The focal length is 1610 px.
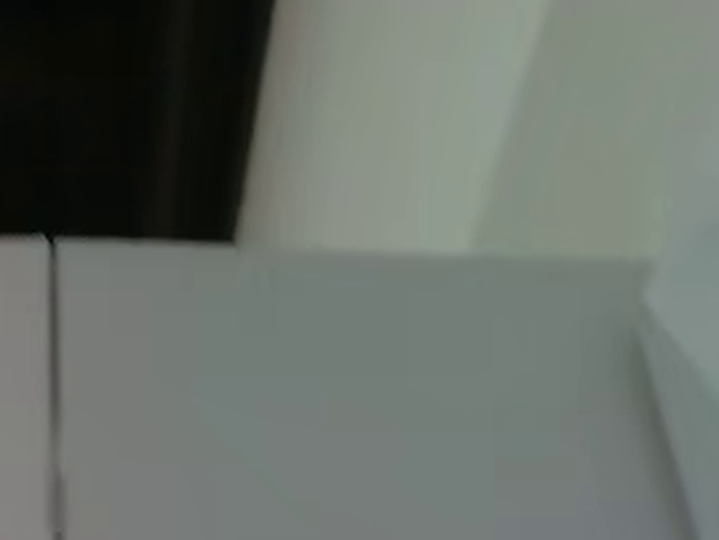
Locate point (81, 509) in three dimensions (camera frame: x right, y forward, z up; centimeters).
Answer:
(-13.6, 81.2, -11.8)

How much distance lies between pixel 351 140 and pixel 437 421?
3.786 ft

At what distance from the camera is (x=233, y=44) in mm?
2673

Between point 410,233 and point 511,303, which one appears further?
point 410,233

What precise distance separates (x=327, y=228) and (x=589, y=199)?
0.875 metres

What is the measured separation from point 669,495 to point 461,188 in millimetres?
733

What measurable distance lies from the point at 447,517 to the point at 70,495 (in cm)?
19.0

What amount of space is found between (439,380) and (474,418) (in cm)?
3.1

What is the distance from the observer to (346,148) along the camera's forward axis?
2.036 m

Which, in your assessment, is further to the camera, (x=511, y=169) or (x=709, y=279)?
(x=511, y=169)

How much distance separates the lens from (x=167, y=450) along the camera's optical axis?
2.763 feet

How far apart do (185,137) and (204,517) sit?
198.9 centimetres

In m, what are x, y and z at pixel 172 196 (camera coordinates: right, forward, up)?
(-0.320, 2.832, 0.126)

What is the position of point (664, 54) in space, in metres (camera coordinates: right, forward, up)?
(0.218, 1.152, 0.155)

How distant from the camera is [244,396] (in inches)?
34.30

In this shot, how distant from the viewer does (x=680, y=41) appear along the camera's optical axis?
112.9 cm

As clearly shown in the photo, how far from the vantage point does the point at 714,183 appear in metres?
0.855

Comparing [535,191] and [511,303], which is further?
[535,191]

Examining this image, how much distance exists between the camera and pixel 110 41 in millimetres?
2939

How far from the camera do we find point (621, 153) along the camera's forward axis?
3.995 feet

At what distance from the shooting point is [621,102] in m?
1.220
